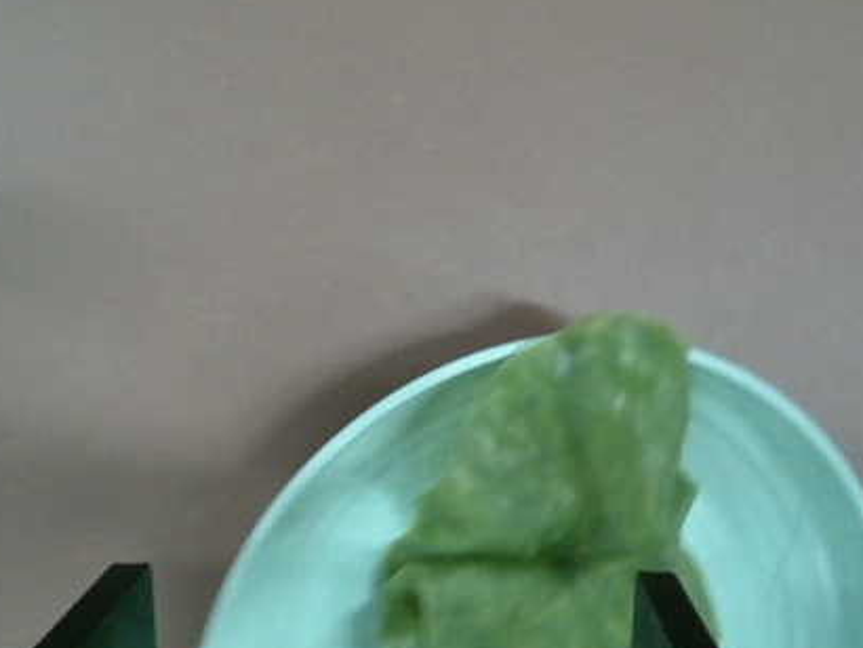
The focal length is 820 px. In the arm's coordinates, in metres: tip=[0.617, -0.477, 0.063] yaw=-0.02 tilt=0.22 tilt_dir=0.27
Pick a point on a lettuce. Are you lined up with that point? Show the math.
Lettuce: pixel (558, 501)
Spot straight below the gripper: (368, 537)
Error right in the picture ≈ 0.043 m
Error up in the picture ≈ 0.013 m
Picture right, in the arm's axes = (cos(yaw), sin(yaw)) = (cos(-0.02), sin(-0.02)) = (1.000, -0.020)
Picture up, in the arm's axes = (-sin(yaw), cos(yaw)) = (0.020, 1.000)
Move = error right × picture right + error up × picture up = 0.043 × (1.000, -0.020) + 0.013 × (0.020, 1.000) = (0.043, 0.012) m
Goal = tip + move = (0.617, -0.477) + (0.043, 0.012) = (0.660, -0.465) m
Length of the move = √(0.043² + 0.012²) = 0.045 m
Lined up (within 0.02 m)? 0.045 ≥ 0.02, so no
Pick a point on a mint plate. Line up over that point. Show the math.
Mint plate: pixel (798, 501)
Spot straight below the gripper: (368, 537)
Error right in the picture ≈ 0.115 m
Error up in the picture ≈ 0.004 m
Picture right, in the arm's axes = (cos(yaw), sin(yaw)) = (cos(-0.02), sin(-0.02)) = (1.000, -0.020)
Picture up, in the arm's axes = (-sin(yaw), cos(yaw)) = (0.020, 1.000)
Move = error right × picture right + error up × picture up = 0.115 × (1.000, -0.020) + 0.004 × (0.020, 1.000) = (0.115, 0.002) m
Goal = tip + move = (0.617, -0.477) + (0.115, 0.002) = (0.732, -0.475) m
Length of the move = √(0.115² + 0.002²) = 0.115 m
Lined up before the move (within 0.02 m)? 0.115 ≥ 0.02, so no
